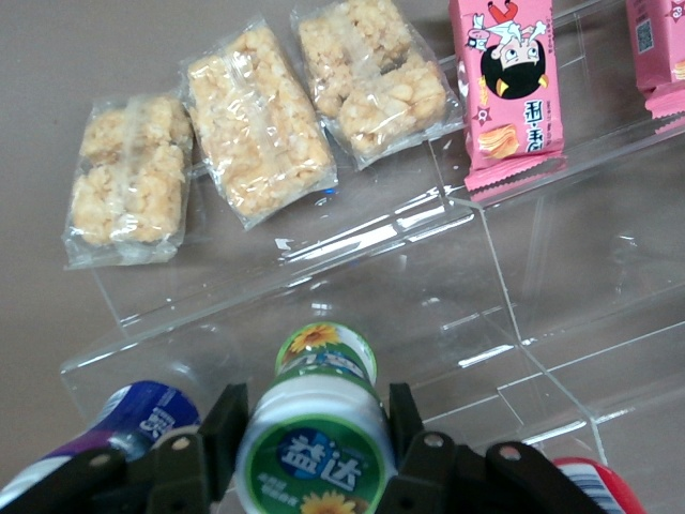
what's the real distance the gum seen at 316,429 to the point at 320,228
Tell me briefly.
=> About 17.7 centimetres, straight-line.
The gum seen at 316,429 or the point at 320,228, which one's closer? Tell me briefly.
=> The gum seen at 316,429 is nearer.
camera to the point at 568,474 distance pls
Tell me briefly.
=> That's 14.4 centimetres.
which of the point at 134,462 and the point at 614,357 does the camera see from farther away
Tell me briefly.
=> It's the point at 614,357.
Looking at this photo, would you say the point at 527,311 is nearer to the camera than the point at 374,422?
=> no
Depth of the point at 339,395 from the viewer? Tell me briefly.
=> 13.6 centimetres from the camera.
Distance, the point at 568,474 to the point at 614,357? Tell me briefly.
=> Somewhere around 20.4 centimetres.
